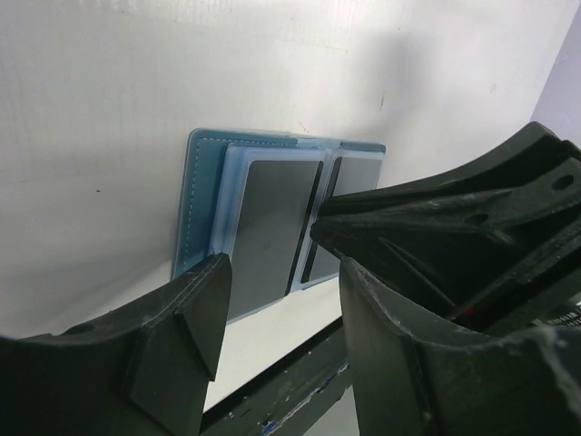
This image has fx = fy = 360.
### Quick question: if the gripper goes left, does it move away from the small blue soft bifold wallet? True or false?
False

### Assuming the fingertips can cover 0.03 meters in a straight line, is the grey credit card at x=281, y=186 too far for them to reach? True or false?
True

